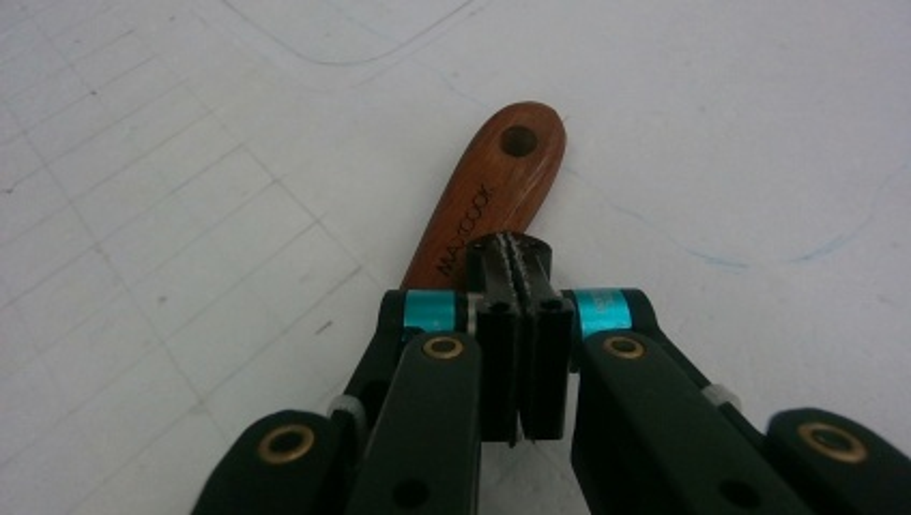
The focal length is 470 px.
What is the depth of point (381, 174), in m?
0.13
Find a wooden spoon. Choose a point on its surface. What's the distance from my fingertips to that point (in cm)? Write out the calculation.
Where the fingertips would meet: pixel (492, 292), depth ≈ 11.2 cm
Wooden spoon: pixel (488, 204), depth ≈ 9.7 cm
Forward = object depth - fingertip depth = 9.7 - 11.2 = -1.5 cm
Right of the fingertips ≈ -0.2 cm
Down from the fingertips ≈ -1.9 cm
Distance = √(forward² + right² + down²) = √((-1.5)² + (-0.2)² + (-1.9)²) = 2.4 cm
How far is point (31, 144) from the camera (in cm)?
14.3
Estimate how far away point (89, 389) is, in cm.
10.8
